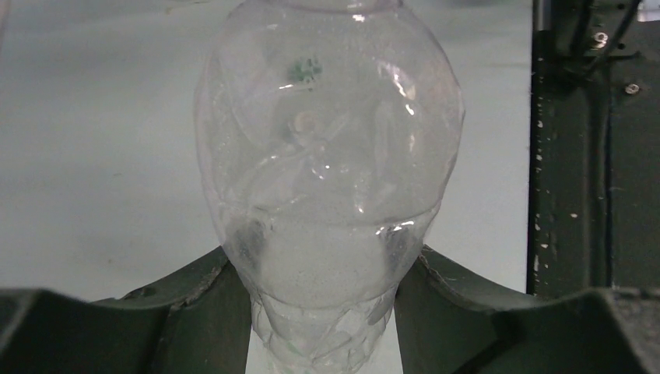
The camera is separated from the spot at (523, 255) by 31.2 cm.
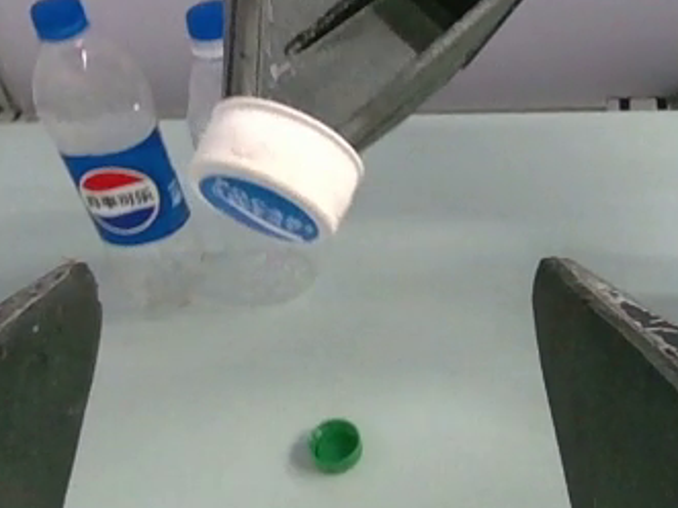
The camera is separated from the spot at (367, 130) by 18.5 cm.
